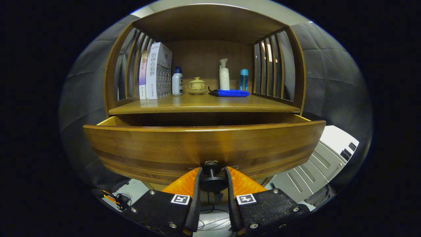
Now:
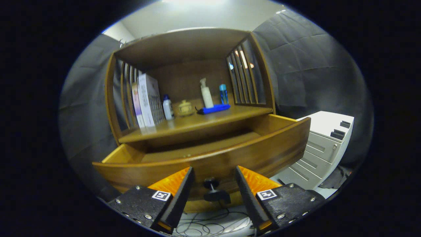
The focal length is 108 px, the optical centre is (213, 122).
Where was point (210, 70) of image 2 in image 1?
[234, 52]
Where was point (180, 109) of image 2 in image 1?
[191, 86]
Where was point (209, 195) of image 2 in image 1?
[206, 182]
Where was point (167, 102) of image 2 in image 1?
[177, 75]
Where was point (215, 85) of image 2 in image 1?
[236, 68]
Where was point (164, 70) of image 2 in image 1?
[185, 46]
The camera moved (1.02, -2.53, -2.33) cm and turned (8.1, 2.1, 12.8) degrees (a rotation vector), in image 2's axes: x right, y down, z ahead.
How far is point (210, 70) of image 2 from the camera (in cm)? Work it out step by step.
In image 1: (234, 52)
Lens distortion: too large to triangulate
Estimated depth ~ 58.7 cm
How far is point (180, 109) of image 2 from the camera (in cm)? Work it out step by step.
In image 1: (191, 86)
Lens distortion: too large to triangulate
Estimated depth ~ 49.6 cm
